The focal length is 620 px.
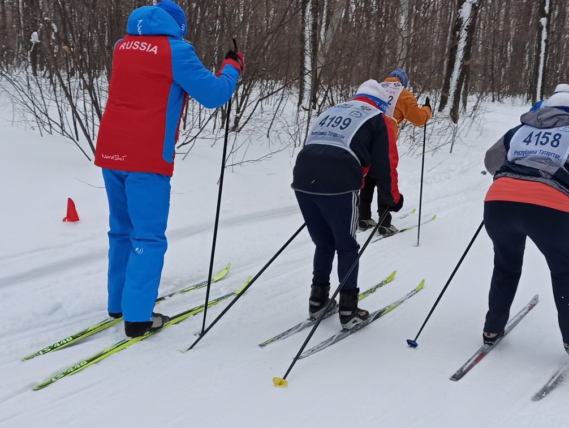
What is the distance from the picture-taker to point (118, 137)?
4208 millimetres

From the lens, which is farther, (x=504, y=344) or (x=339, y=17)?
(x=339, y=17)

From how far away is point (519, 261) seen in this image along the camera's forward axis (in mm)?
4118

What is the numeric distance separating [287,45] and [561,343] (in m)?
7.03

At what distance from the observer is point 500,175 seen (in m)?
4.06

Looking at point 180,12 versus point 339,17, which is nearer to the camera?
point 180,12

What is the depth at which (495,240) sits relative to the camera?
4090 mm

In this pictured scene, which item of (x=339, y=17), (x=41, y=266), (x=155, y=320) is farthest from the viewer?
(x=339, y=17)

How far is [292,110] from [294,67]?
132 cm

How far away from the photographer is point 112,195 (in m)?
4.35

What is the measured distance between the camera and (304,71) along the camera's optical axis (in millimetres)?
11305

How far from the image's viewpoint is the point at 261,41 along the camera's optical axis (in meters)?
9.00

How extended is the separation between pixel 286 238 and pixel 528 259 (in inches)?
99.9

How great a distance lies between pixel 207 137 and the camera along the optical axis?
9.97 m

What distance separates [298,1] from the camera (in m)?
9.29

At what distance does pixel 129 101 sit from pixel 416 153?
26.9 ft

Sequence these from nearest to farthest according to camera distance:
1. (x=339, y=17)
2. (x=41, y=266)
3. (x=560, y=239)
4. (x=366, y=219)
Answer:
(x=560, y=239)
(x=41, y=266)
(x=366, y=219)
(x=339, y=17)

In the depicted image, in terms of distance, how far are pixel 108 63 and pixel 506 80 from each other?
28209mm

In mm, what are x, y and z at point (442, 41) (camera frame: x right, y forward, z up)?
(4217, 16804, 4599)

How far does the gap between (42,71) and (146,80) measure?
1300cm

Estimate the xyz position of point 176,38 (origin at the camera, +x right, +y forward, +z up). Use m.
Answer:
(-0.72, 4.22, 1.17)

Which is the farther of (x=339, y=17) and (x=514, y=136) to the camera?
(x=339, y=17)

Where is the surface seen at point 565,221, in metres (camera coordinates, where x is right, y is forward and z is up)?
(1.71, 3.77, -0.04)
